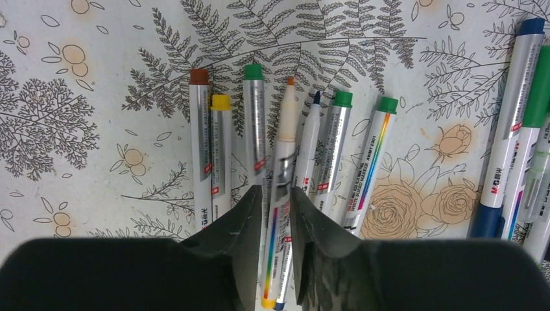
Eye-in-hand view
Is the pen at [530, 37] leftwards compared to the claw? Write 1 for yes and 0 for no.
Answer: 0
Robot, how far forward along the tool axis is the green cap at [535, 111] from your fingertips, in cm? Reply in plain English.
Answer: Ignoring sideways offset, the green cap at [535, 111] is ahead of the fingertips along the tool axis by 3.1 cm.
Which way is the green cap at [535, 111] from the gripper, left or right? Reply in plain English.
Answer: The green cap at [535, 111] is positioned to the gripper's right.
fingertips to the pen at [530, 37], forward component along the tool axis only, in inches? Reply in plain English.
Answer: The axial distance from the jaws to the pen at [530, 37] is 2.1 in.
